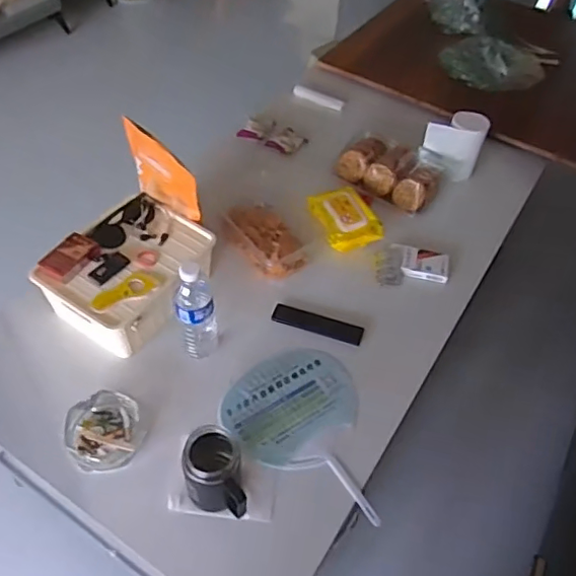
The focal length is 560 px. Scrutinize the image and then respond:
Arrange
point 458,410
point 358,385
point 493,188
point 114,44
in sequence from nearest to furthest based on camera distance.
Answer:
point 358,385
point 493,188
point 458,410
point 114,44

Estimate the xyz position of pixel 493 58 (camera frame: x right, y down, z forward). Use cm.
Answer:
(52.9, -59.2, 145.2)

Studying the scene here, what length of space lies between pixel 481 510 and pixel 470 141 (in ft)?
2.658

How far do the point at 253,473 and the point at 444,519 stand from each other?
629mm

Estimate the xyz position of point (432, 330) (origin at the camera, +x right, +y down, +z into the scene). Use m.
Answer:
(0.256, 0.075, 0.997)

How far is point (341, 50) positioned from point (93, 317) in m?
1.090

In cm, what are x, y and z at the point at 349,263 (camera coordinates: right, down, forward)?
(11.8, -4.8, 108.7)

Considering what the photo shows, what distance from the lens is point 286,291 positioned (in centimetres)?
104.0

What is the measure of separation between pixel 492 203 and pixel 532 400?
0.486 metres

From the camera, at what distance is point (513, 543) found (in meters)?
1.194

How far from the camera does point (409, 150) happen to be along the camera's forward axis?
123.9 cm

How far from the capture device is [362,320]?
3.330 feet

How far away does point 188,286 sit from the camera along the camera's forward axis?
821 millimetres

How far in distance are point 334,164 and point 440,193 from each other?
24.0 cm

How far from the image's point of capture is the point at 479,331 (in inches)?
56.64

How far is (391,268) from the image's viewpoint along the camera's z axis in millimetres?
1079

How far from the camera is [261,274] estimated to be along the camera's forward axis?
1.053 m

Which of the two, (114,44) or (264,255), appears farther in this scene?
(114,44)

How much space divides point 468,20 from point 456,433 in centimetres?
113.2

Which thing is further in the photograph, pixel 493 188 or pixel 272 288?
pixel 493 188

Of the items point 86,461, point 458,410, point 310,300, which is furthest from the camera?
point 458,410

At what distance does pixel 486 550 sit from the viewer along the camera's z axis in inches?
47.46
